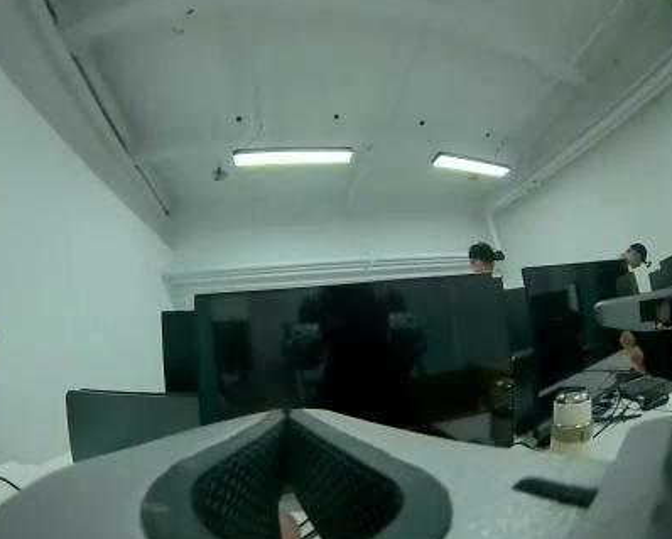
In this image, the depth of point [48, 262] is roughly 0.913 m.
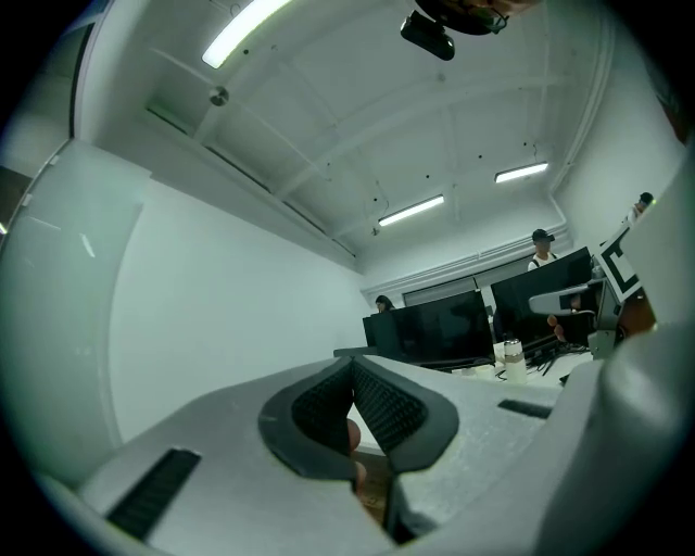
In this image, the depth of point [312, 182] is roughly 2.567 m.
